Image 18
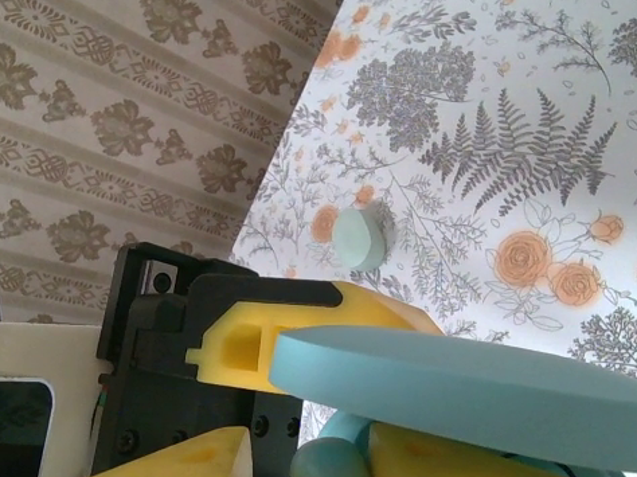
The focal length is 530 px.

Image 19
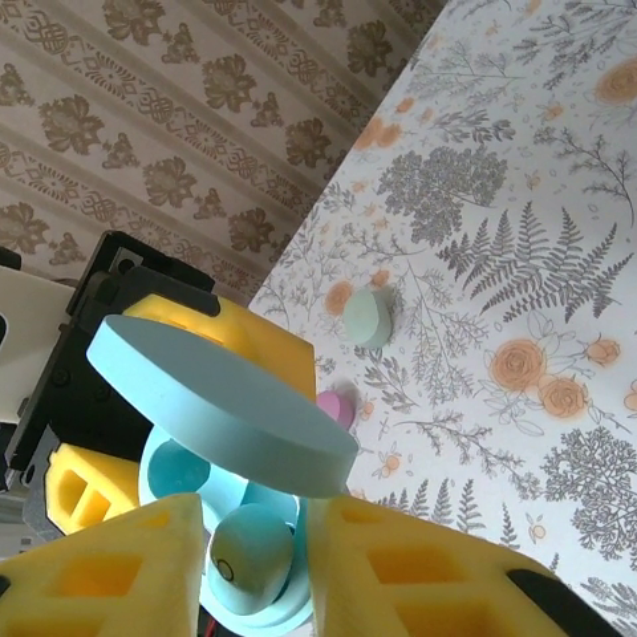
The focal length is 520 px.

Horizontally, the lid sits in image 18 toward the right.
